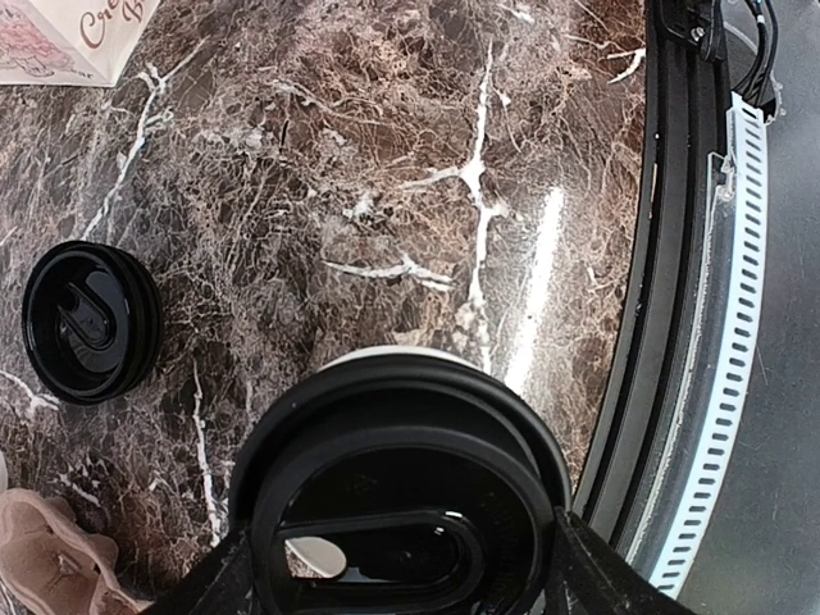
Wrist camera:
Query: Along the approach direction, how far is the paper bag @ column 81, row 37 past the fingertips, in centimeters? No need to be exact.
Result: That'd be 17 cm.
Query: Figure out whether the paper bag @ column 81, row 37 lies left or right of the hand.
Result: It's left for the paper bag @ column 81, row 37.
